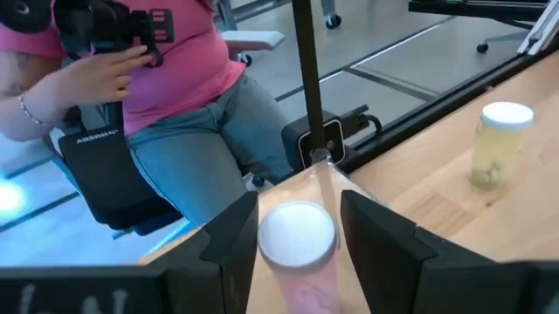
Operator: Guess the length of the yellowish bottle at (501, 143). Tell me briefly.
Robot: That's around 2.6 in.
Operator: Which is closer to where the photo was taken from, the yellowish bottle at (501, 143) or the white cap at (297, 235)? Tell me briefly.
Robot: Going with the white cap.
